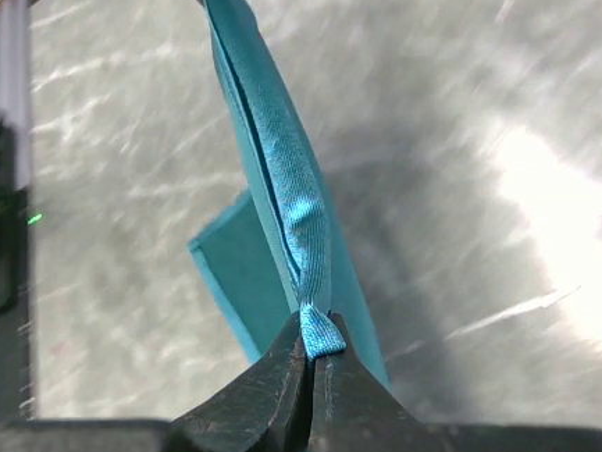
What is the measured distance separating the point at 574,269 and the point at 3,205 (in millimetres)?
490

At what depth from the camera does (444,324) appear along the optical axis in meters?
0.30

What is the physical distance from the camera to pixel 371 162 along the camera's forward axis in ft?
1.16

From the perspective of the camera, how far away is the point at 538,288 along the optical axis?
27.7 centimetres

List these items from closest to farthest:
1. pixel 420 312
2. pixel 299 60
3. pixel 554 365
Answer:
pixel 554 365
pixel 420 312
pixel 299 60

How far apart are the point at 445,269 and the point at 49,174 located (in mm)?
390

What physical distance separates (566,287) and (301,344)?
206mm

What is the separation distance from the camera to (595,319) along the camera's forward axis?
0.849ft

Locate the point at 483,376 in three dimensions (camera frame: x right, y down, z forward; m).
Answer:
(0.095, 0.079, 0.277)

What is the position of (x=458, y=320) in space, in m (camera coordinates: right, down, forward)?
(0.086, 0.052, 0.292)

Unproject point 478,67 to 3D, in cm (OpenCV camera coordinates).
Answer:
(11.0, -9.7, 33.5)

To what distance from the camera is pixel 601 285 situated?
0.861ft

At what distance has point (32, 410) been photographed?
437mm

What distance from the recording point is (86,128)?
517 mm

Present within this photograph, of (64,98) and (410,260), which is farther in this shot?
(64,98)

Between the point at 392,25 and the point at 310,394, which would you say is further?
the point at 392,25

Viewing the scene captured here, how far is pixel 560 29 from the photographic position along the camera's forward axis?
31.6 cm

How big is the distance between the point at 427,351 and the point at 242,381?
220 millimetres

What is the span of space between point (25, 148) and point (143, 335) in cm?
26.9

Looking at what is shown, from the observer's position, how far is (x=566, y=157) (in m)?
0.29

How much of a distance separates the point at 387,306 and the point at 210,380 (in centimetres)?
13.2

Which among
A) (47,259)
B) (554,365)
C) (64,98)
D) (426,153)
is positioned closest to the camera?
(554,365)

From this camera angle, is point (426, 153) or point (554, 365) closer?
point (554, 365)
